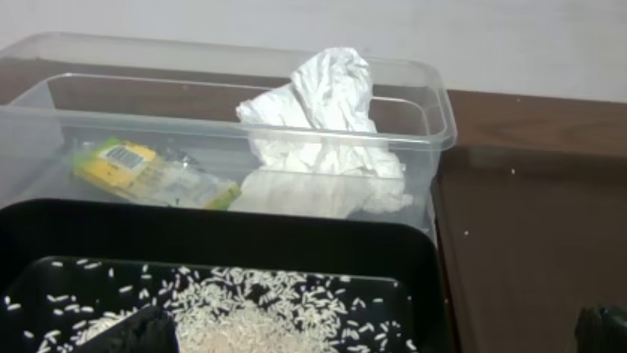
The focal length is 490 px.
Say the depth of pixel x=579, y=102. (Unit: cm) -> around 59.1 cm
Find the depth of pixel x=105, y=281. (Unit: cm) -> around 32.7 cm
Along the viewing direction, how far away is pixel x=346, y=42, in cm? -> around 58.4 cm
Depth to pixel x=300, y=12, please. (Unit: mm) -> around 570 mm
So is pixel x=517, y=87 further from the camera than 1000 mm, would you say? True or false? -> false
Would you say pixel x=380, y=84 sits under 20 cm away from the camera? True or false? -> false
